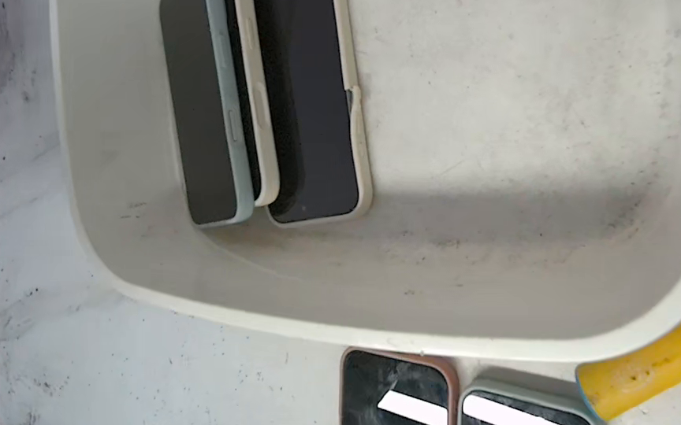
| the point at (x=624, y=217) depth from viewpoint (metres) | 0.229 |
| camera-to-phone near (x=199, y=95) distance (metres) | 0.349 |
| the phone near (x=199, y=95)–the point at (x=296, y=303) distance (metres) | 0.151 |
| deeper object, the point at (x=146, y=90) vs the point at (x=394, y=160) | point at (x=146, y=90) |
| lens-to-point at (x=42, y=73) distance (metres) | 0.514 |
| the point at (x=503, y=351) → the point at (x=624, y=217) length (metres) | 0.091 |
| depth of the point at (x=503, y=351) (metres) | 0.193 |
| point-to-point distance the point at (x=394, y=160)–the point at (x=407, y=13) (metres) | 0.076 |
